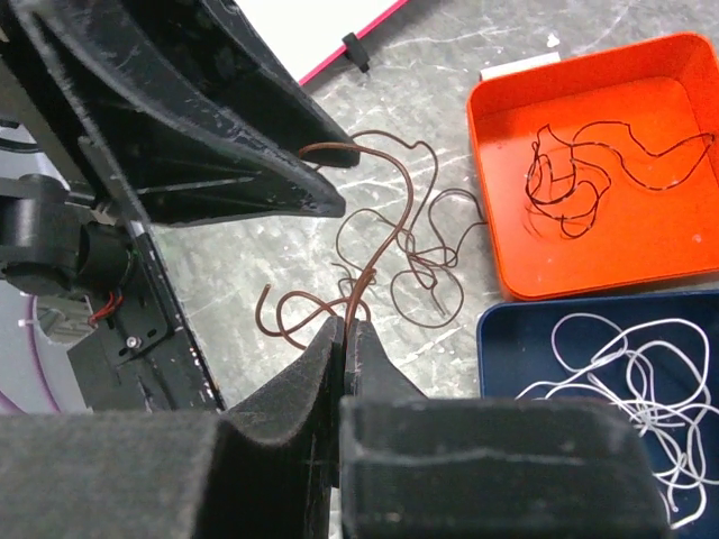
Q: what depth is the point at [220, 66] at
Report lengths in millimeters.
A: 179 mm
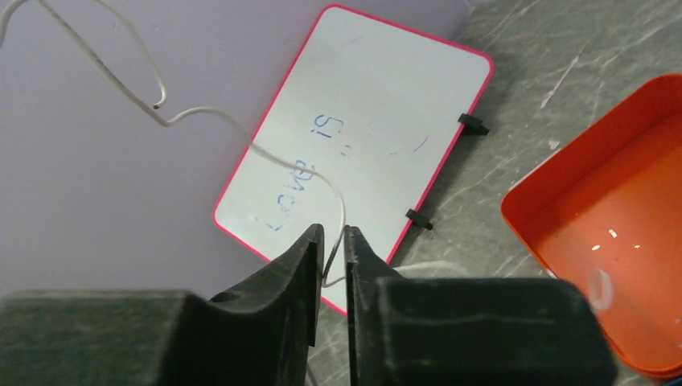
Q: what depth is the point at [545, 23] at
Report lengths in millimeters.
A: 514 mm
